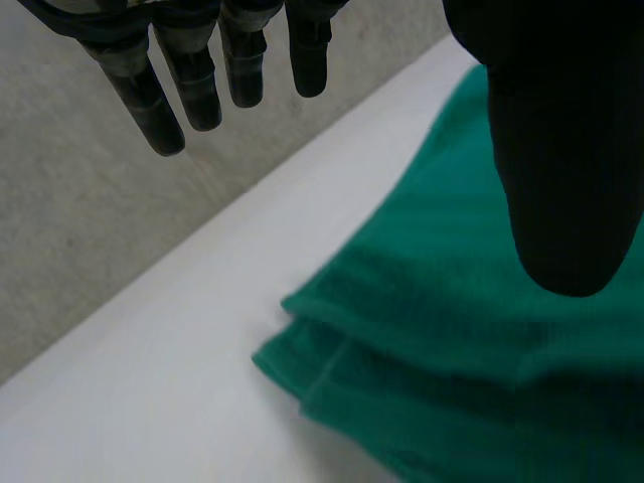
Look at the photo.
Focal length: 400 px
<question>What distance is the surface at column 67, row 186 from the camera at (inches)?</question>
<answer>22.1</answer>
<question>Depth reading at the surface at column 77, row 127 (inches)?</question>
<answer>21.9</answer>
<question>Which one is closer to the lens, the surface at column 42, row 157 or the surface at column 343, row 93, in this image?</question>
<answer>surface at column 42, row 157</answer>
<question>In terms of distance to the camera, which is greater: the surface at column 216, row 199 or the surface at column 122, row 363?</question>
<answer>surface at column 216, row 199</answer>
